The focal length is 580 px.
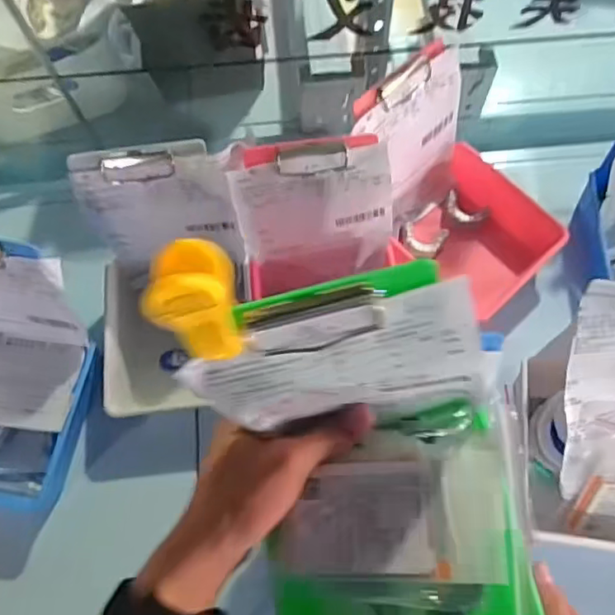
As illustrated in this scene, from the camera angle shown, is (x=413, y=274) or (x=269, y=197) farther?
(x=269, y=197)

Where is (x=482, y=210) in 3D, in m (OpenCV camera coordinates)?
(0.206, -0.115, 0.677)

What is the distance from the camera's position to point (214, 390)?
0.306 meters

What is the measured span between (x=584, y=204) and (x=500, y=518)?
1.540 feet

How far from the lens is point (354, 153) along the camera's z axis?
20.29 inches

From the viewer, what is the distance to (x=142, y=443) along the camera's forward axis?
637 mm

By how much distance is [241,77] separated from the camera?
0.731 m

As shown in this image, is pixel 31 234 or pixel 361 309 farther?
pixel 31 234

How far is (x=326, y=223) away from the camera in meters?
0.582

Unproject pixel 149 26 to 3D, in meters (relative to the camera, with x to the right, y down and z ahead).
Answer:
(-0.158, -0.282, 0.582)

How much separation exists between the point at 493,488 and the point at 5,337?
1.606ft

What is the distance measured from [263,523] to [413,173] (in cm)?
42.3

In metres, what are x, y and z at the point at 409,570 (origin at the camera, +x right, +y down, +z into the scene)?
(0.060, 0.153, 0.340)

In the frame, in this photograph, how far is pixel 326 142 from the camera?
508 mm

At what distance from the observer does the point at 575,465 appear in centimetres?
51.6

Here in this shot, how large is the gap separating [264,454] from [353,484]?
0.058 metres

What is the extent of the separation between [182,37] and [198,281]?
44.8cm

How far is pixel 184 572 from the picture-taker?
339mm

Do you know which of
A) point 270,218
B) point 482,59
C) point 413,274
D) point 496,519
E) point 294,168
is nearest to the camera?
point 413,274

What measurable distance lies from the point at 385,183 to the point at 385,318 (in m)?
0.287

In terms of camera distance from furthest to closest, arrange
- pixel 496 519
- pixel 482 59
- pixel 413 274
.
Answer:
pixel 482 59 → pixel 496 519 → pixel 413 274

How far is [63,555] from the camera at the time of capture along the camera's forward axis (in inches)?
23.99

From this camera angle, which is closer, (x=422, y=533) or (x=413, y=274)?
(x=413, y=274)
